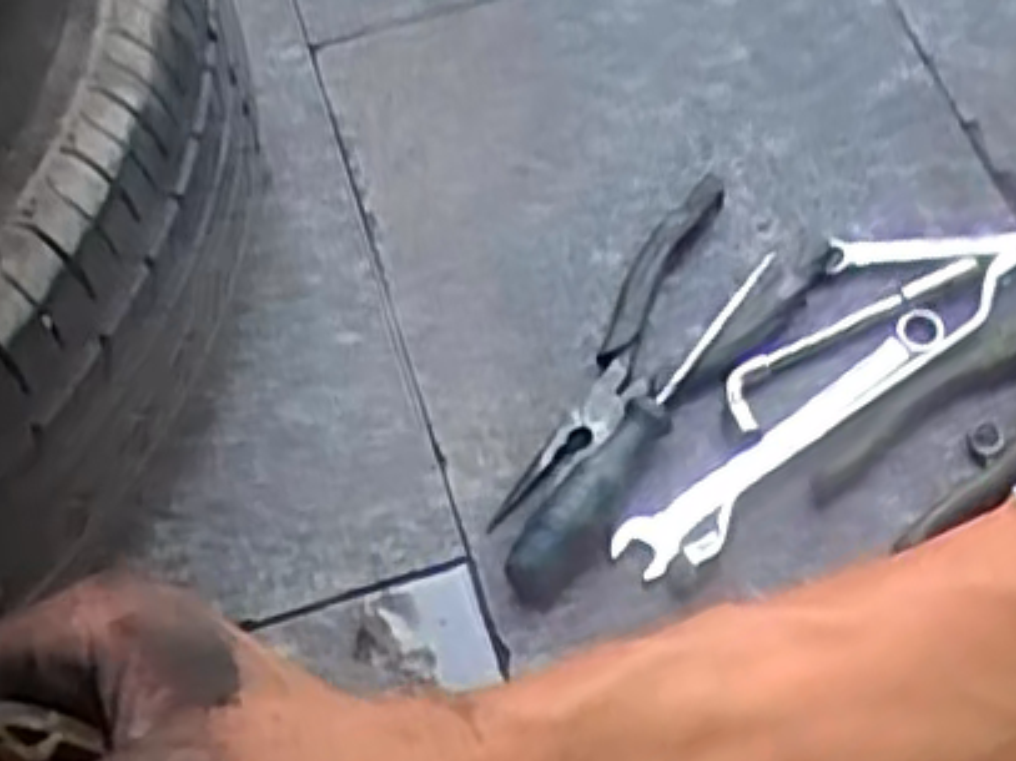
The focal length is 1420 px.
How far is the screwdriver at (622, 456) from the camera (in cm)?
63.3
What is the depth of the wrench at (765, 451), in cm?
63.5
